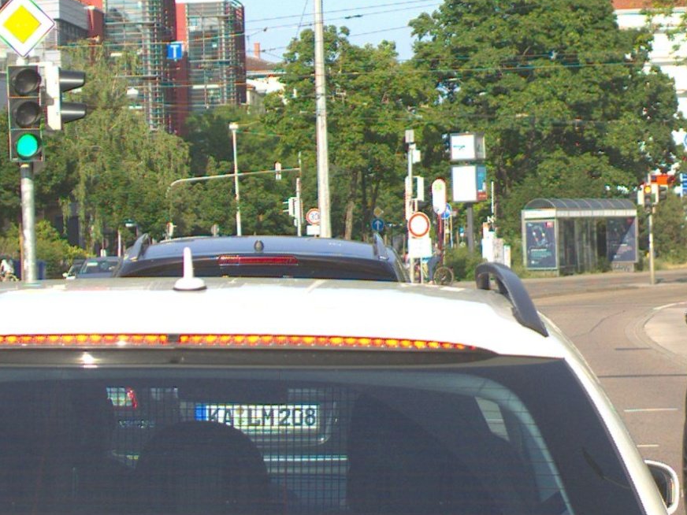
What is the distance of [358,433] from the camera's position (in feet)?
12.1

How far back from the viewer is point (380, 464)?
3674 mm

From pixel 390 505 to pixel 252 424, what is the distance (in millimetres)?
320

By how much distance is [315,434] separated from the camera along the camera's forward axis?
3682 millimetres

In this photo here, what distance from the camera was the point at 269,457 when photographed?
3.73 meters

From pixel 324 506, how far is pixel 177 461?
198 mm

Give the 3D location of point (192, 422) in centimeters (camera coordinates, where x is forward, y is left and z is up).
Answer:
(361, 20, -22)

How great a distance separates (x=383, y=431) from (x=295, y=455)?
125 millimetres

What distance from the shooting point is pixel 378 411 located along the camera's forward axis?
3.69 meters

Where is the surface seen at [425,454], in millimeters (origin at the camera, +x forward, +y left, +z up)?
(3582, -109, -260)

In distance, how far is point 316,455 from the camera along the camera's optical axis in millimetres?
3631

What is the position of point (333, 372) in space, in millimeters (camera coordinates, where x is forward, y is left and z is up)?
(3730, 14, -158)

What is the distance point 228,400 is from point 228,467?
11cm

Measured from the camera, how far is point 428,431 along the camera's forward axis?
356cm

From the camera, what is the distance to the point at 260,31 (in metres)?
54.8

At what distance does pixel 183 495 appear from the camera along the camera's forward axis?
353cm

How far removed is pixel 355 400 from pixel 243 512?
34 cm

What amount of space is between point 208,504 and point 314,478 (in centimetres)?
40
